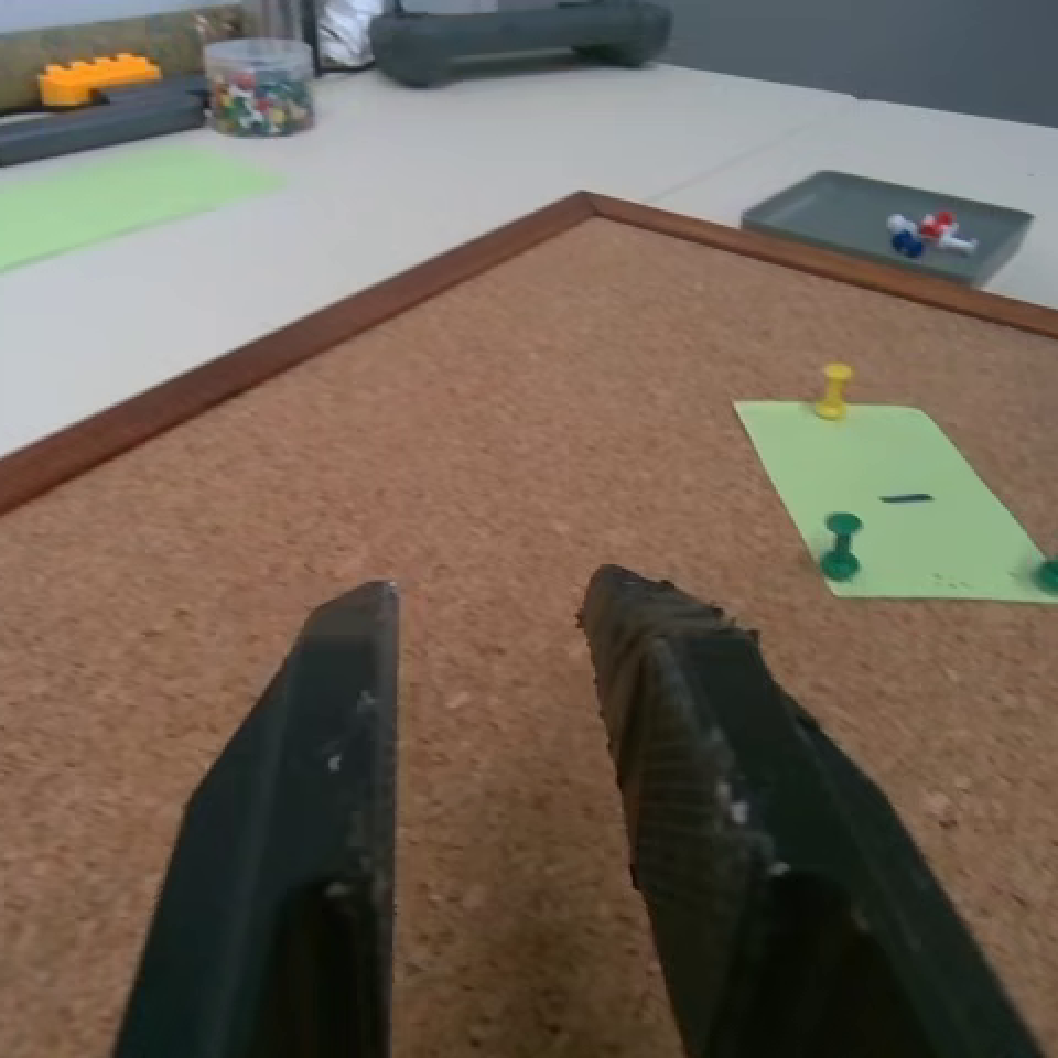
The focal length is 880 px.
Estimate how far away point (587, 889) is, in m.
0.12
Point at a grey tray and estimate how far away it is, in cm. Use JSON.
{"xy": [836, 210], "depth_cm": 38.4}
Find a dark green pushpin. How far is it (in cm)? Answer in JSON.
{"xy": [1056, 574], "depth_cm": 17.3}
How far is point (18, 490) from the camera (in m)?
0.20
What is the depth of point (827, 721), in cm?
14.8
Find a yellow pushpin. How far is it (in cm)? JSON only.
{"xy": [832, 406], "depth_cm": 22.4}
